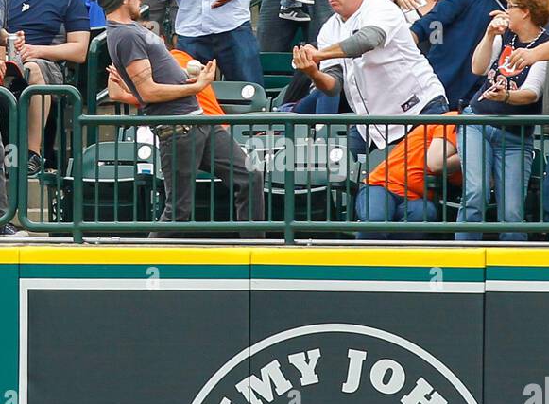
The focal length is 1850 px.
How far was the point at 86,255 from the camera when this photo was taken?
29.0 feet

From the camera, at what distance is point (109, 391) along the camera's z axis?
8.89 meters

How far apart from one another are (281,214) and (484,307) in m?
1.09

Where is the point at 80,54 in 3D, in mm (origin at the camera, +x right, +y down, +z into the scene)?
(-1161, -884, 11131)

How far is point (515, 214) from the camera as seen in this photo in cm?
889

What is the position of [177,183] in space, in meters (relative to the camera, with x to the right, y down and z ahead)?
(-0.47, -0.09, 8.98)

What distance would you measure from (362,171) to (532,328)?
116cm

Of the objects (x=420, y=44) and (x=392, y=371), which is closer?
(x=392, y=371)

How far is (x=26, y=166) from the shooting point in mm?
8913

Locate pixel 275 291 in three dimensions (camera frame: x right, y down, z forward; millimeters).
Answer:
(5, 425, 8790)

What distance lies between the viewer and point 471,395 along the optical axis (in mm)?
8764

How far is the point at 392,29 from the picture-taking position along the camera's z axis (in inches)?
376

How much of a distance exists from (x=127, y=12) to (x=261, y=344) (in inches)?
77.4

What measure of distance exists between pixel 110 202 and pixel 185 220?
0.38 m

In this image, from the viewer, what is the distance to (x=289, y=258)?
8.78 m

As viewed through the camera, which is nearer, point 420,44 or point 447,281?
point 447,281

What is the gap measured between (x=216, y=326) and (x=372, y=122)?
4.01 ft

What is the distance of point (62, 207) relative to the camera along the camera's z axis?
919 centimetres

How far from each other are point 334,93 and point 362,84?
9.5 inches

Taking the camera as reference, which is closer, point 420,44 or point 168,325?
point 168,325

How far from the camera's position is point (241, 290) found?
8807 millimetres
